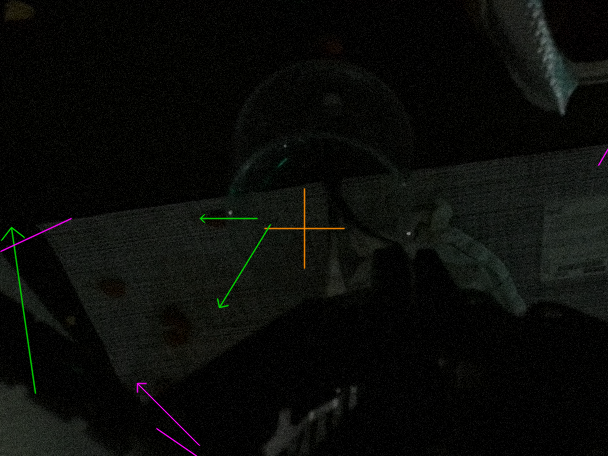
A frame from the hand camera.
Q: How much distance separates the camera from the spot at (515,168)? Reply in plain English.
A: Around 27.3 centimetres.
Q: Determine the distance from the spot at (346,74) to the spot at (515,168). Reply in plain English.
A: Best guess: 11.9 centimetres.
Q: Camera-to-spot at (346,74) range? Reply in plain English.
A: Around 23.2 centimetres.
